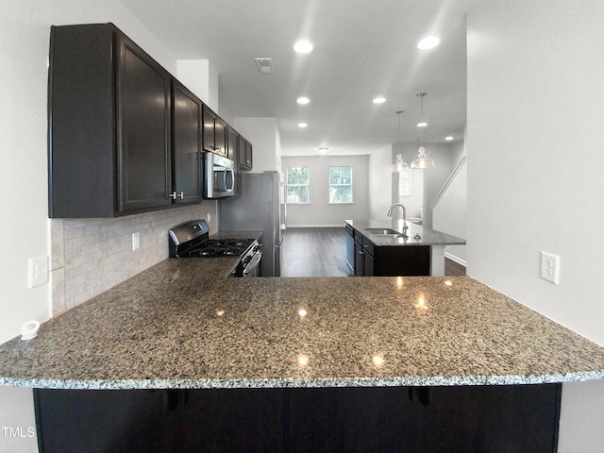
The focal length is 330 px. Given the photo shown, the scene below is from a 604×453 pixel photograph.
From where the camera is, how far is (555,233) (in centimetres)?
125

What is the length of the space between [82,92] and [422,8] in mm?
2021

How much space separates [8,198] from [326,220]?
10876 millimetres

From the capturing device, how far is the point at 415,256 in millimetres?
3342

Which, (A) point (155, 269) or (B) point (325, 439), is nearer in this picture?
(B) point (325, 439)

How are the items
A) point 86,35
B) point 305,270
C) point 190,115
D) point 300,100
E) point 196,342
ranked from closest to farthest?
point 196,342
point 86,35
point 190,115
point 300,100
point 305,270

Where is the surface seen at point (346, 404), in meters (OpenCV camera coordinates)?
(0.16, 0.63, 1.17)

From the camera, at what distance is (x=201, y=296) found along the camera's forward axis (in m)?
1.62

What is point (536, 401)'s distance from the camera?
117 centimetres

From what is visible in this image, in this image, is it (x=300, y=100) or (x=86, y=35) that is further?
(x=300, y=100)

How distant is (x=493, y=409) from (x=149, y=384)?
115cm

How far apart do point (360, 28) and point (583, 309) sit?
7.14ft

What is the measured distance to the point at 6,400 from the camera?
1149mm

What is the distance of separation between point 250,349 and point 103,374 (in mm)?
409

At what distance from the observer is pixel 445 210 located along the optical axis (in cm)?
658

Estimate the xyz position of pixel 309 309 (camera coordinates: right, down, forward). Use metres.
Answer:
(0.03, 0.35, 1.40)

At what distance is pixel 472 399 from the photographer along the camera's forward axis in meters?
1.18

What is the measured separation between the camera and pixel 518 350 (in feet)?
3.37

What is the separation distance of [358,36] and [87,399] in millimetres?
2703

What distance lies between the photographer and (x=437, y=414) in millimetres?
1184

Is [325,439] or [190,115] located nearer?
[325,439]

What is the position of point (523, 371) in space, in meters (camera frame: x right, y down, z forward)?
(0.61, 0.40, 0.91)

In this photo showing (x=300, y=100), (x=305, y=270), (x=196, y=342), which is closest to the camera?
(x=196, y=342)
